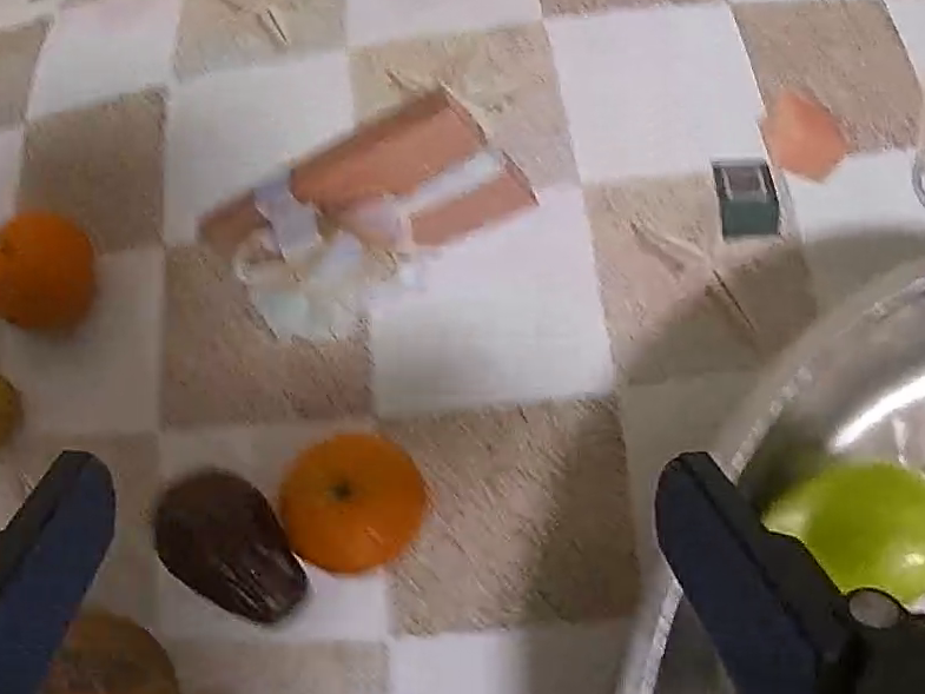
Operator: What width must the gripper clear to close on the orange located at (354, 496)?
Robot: 3.5 centimetres
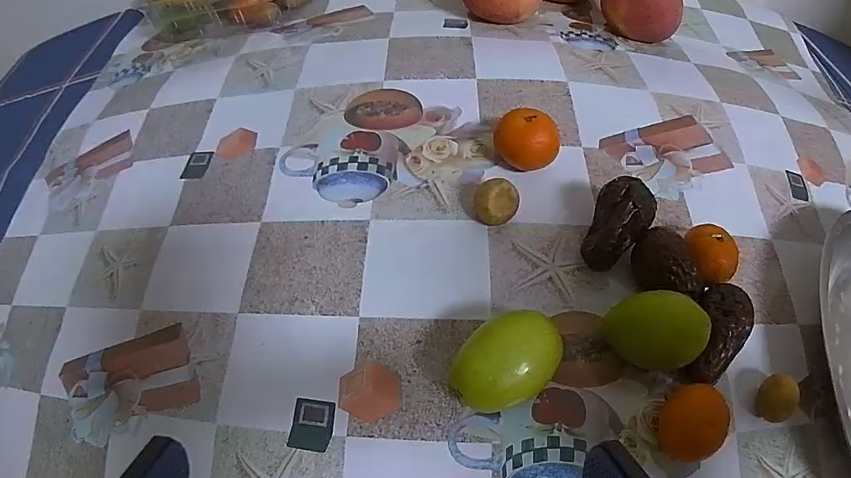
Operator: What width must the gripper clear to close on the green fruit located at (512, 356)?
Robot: 5.1 centimetres
